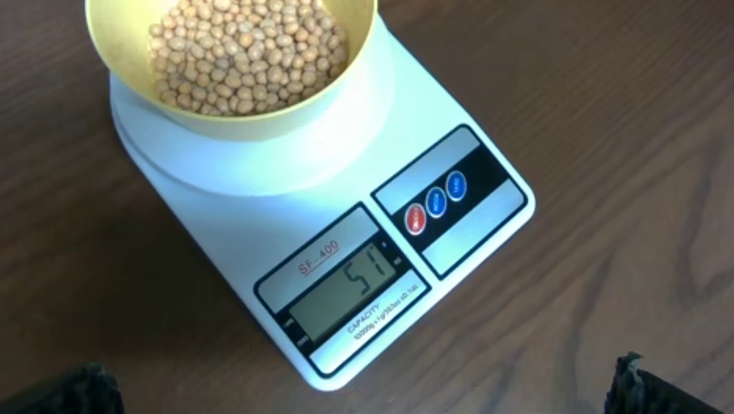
Given 0.2 m, is the spot at pixel <456, 88> nearer the camera than that?
[a] No [b] Yes
a
Find the real distance, not the image one, between the spot at pixel <621, 205> and the spot at pixel <85, 77>.
[a] 0.215 m [b] 0.312 m
b
How far into the scene is the spot at pixel <602, 394>, counting from the camera?
[a] 0.255 m [b] 0.399 m
a
Length of the straight line joining the spot at pixel <437, 276> and the spot at pixel <602, 394>?
[a] 0.207 m [b] 0.104 m [c] 0.147 m
b
I'm wondering how far the spot at pixel <711, 269> is from the spot at pixel <582, 199>.
[a] 0.170 m [b] 0.082 m
b
Relative to the camera, is the spot at pixel <582, 199> nearer than the spot at pixel <437, 276>?
[a] Yes [b] No
b
How far back from the lens is the spot at pixel <621, 205>?
[a] 0.415 m [b] 0.587 m [c] 0.830 m [d] 0.293 m
d
